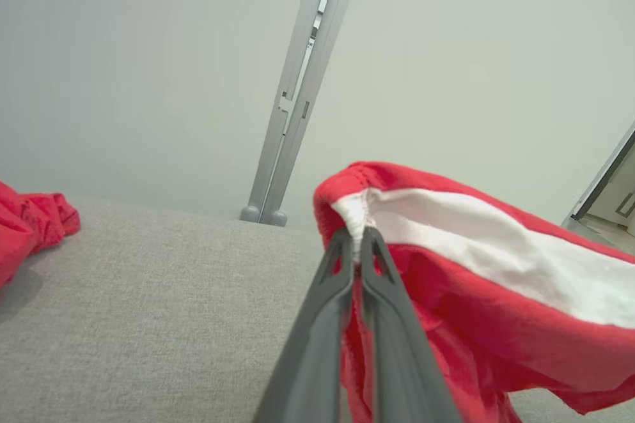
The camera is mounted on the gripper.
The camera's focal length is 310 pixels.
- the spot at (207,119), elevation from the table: 3 centimeters
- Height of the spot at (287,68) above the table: 17 centimeters
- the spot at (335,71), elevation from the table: 20 centimeters
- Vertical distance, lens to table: 21 centimeters
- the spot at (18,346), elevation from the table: 0 centimeters
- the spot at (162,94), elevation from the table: 5 centimeters
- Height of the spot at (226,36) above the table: 18 centimeters
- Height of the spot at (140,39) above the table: 13 centimeters
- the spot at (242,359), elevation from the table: 0 centimeters
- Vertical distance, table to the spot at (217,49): 16 centimeters
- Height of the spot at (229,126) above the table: 3 centimeters
